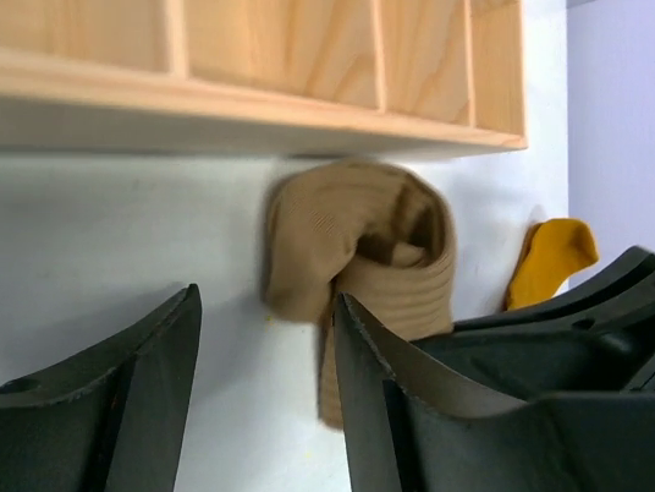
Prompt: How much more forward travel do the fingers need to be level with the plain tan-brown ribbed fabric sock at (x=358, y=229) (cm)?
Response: Approx. 4.5 centimetres.

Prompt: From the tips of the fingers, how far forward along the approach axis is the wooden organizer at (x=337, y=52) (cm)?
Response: Approx. 6.5 centimetres.

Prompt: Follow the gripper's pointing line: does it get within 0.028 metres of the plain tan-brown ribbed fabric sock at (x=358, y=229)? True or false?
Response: False.

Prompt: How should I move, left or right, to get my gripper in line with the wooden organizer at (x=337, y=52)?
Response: Right.

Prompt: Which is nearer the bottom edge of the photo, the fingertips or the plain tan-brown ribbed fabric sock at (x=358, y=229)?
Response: The fingertips.

